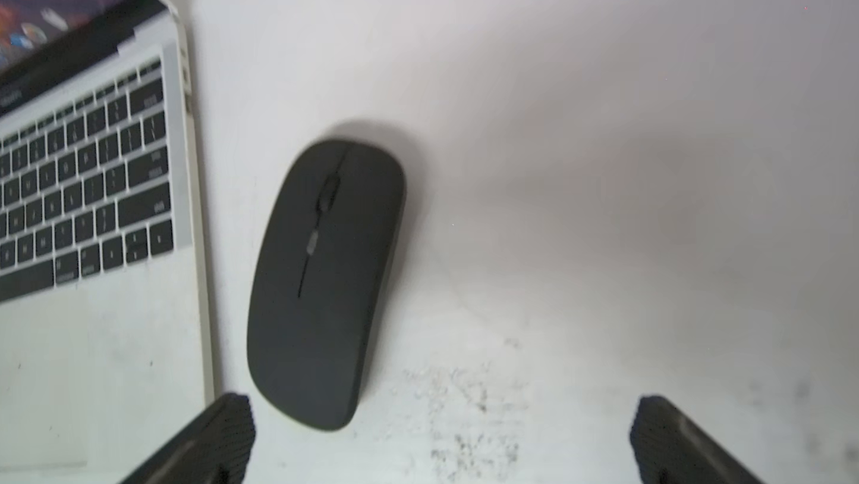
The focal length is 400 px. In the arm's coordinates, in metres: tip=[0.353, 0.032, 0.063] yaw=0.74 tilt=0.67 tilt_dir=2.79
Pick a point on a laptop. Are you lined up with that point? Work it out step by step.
Laptop: at (35, 345)
Going straight down, the gripper lands at: (491, 350)
Gap right in the picture: about -0.279 m
Gap up in the picture: about -0.022 m
Picture right, in the arm's axes = (cos(yaw), sin(yaw)) = (cos(0.74), sin(0.74)) = (0.738, 0.674)
Picture up, in the arm's axes = (-sin(yaw), cos(yaw)) = (-0.674, 0.738)
Move = gap right * picture right + gap up * picture up = -0.279 * (0.738, 0.674) + (-0.022) * (-0.674, 0.738) = (-0.191, -0.204) m
Target = tip + move = (0.353, 0.032) + (-0.191, -0.204) = (0.162, -0.172) m
Distance to move = sqrt((-0.191)^2 + (-0.204)^2) = 0.279 m
Lined up (within 0.02 m)? 0.279 >= 0.02, so no
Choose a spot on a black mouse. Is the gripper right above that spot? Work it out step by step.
Black mouse: at (336, 214)
Going straight down, the gripper lands at: (491, 350)
Gap right in the picture: about -0.059 m
Gap up in the picture: about 0.048 m
Picture right, in the arm's axes = (cos(yaw), sin(yaw)) = (cos(0.74), sin(0.74)) = (0.738, 0.674)
Picture up, in the arm's axes = (-sin(yaw), cos(yaw)) = (-0.674, 0.738)
Move = gap right * picture right + gap up * picture up = -0.059 * (0.738, 0.674) + 0.048 * (-0.674, 0.738) = (-0.076, -0.004) m
Target = tip + move = (0.353, 0.032) + (-0.076, -0.004) = (0.277, 0.028) m
Distance to move = sqrt((-0.076)^2 + (-0.004)^2) = 0.076 m
Lined up (within 0.02 m)? 0.076 >= 0.02, so no
